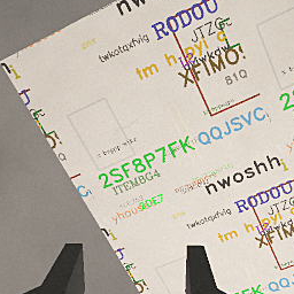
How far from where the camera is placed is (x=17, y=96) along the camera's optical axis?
0.833ft

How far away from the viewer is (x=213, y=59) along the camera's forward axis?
9.35 inches

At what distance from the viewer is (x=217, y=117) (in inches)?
9.83

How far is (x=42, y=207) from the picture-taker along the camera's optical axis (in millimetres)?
280

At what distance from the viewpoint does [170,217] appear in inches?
10.88

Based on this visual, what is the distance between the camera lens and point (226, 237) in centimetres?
27.9

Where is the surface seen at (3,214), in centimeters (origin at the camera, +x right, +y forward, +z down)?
(-9.9, 28.4, 4.7)

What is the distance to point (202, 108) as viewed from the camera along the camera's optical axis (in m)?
0.25

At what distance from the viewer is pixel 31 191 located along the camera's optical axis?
276 millimetres

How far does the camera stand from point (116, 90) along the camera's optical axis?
24.8 centimetres
